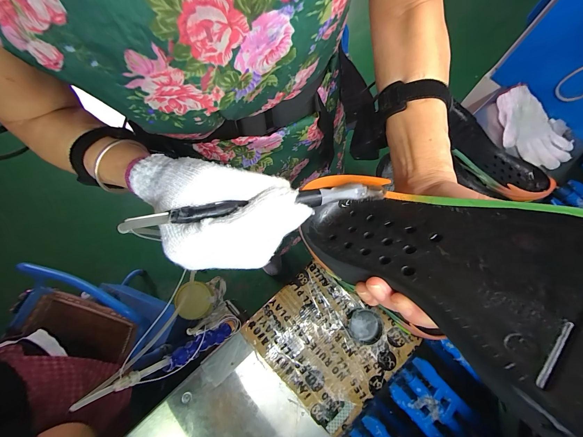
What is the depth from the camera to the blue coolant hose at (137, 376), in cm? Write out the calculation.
Edge pixels: (71, 410), (238, 319)
Actual size parallel to the image plane ≈ 27.9 cm
Apparent size = sqrt((238 - 71)^2 + (410 - 319)^2) = 190 px
Focal length ≈ 260 px
Depth = focal length * actual size / apparent size = 260 * 27.9 / 190 = 38.2 cm
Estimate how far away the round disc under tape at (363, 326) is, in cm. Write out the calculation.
Edge pixels: (347, 326), (383, 326)
Actual size parallel to the image plane ≈ 6.7 cm
Apparent size = 383 - 347 = 36 px
Depth = focal length * actual size / apparent size = 260 * 6.7 / 36 = 48.4 cm
